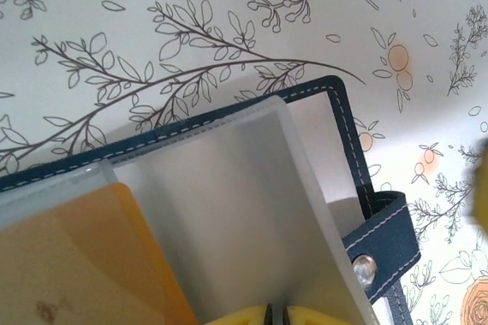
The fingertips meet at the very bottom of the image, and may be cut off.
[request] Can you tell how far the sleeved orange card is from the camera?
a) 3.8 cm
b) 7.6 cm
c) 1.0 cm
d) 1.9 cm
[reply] b) 7.6 cm
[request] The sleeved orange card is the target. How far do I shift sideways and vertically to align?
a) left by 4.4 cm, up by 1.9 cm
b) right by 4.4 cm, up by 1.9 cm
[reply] a) left by 4.4 cm, up by 1.9 cm
